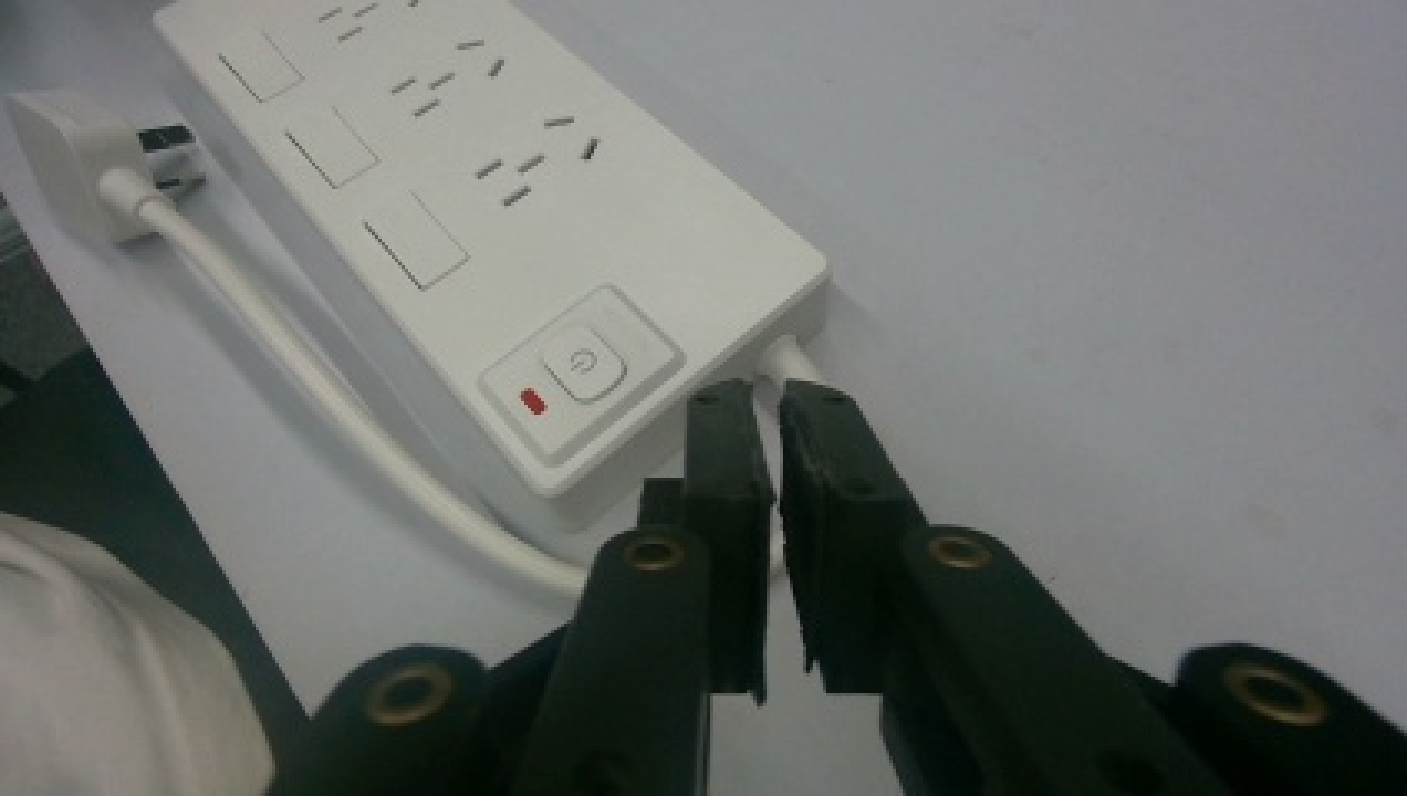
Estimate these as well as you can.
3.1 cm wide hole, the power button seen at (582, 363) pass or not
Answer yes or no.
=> yes
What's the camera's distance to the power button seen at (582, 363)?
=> Looks like 15.6 cm.
